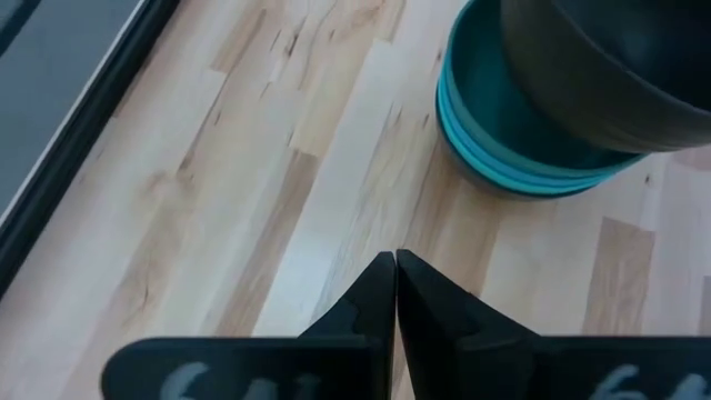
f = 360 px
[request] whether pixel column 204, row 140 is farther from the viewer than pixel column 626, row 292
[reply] Yes
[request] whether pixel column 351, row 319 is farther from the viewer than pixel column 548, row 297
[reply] No
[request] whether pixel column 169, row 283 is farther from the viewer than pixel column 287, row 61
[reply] No
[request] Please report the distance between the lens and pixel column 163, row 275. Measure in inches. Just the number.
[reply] 12.7
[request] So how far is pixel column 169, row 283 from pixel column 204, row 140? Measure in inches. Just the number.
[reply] 5.6
